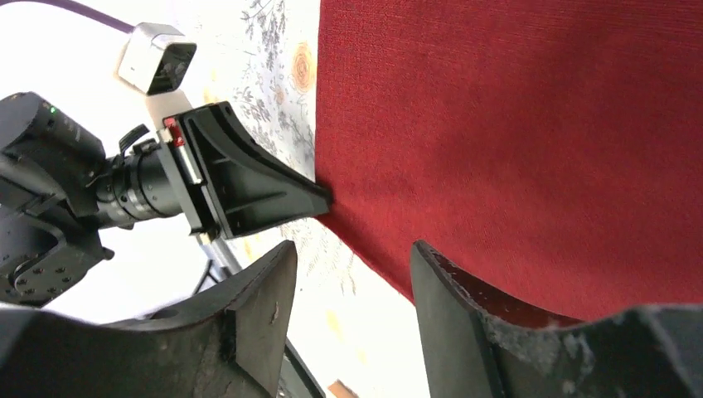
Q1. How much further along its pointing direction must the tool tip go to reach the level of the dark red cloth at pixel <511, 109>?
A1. 50 mm or so.

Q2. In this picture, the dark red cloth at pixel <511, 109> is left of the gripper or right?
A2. Confirmed: right.

